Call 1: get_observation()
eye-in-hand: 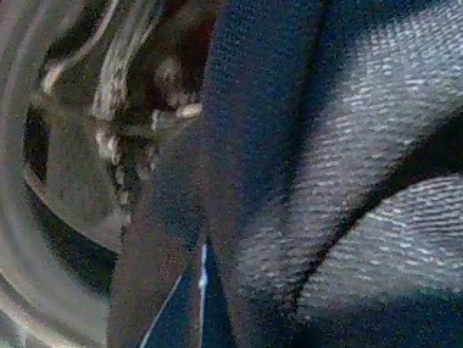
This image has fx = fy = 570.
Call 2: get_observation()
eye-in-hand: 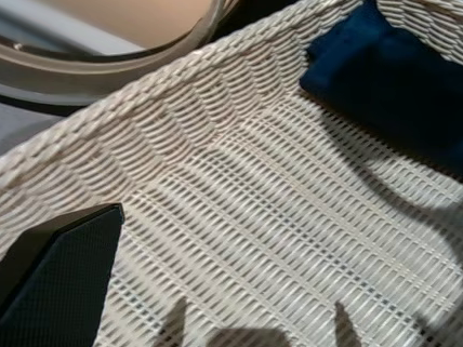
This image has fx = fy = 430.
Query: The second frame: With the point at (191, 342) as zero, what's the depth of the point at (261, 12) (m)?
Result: 0.121 m
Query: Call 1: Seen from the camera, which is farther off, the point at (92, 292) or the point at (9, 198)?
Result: the point at (92, 292)
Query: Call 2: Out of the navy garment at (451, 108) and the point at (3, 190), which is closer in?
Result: the point at (3, 190)
